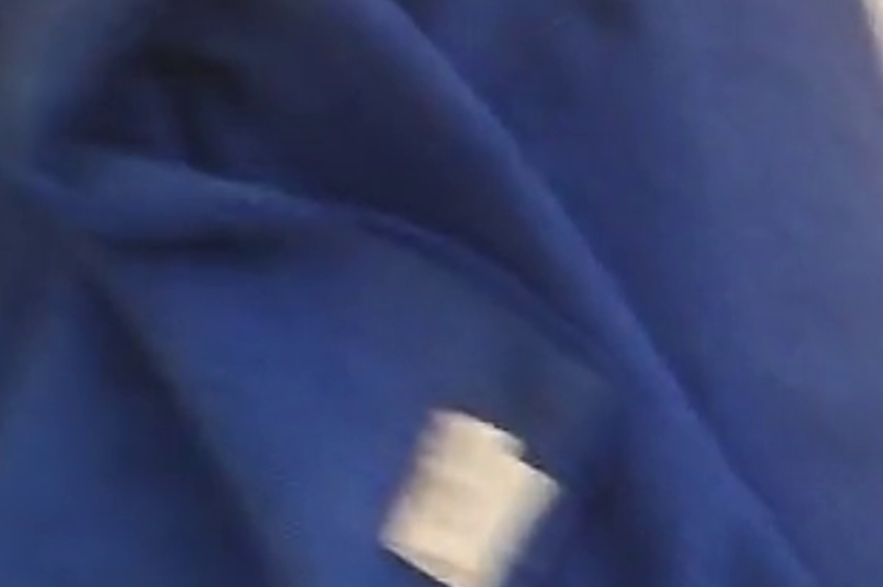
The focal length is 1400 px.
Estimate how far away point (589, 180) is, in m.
0.26
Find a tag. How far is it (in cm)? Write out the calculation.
Location: (469, 509)
Edge pixels: (425, 570), (507, 434)
Size in the image = √((507 − 425)² + (570 − 434)²) = 159 px
True size ≈ 2.8 cm
Distance = focal length × true size / size in the image = 1400 × 2.8 / 159 = 24.7 cm
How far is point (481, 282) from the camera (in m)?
0.25
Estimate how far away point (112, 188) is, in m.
0.25
